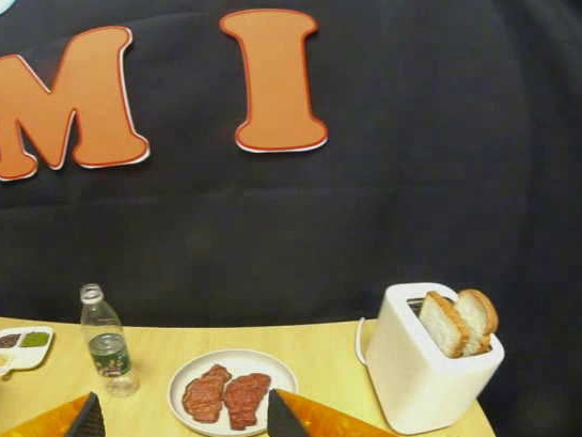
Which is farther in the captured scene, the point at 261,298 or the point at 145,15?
the point at 261,298

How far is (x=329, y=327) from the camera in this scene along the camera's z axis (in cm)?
65.7

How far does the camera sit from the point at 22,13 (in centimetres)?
41.7

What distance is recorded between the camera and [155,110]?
21.37 inches

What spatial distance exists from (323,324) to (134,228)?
1.435 feet

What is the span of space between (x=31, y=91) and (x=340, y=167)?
2.001ft

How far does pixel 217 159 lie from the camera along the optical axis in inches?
23.14

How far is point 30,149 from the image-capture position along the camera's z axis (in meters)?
0.522

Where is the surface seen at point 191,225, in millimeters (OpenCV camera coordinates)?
(-184, 15, 619)

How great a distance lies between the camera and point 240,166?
0.597 meters

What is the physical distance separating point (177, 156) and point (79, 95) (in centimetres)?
23.2

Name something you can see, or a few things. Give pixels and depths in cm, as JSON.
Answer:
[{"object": "plate", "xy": [237, 367], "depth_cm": 51.3}]

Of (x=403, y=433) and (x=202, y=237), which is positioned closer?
(x=403, y=433)

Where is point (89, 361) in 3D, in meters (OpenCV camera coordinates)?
(-0.361, 0.308, 0.507)

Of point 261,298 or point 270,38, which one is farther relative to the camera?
point 261,298

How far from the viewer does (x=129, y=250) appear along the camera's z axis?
2.036 ft

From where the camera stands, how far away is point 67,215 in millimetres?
578

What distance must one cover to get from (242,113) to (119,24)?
0.991 feet
